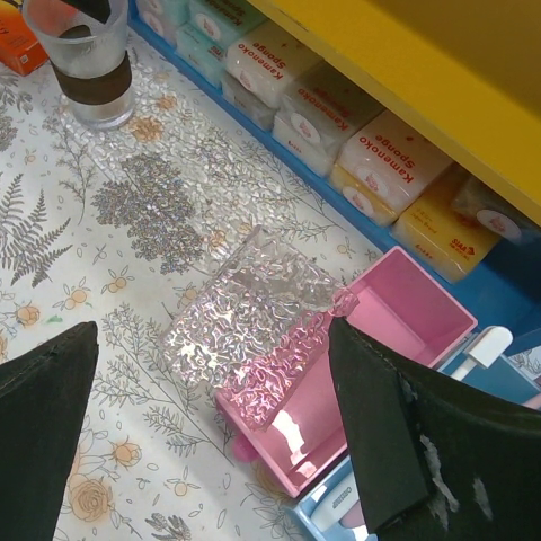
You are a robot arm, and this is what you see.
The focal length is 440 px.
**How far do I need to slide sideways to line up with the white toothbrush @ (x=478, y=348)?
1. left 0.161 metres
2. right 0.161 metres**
2

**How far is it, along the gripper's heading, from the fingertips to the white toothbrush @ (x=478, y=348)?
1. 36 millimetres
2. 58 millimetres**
2

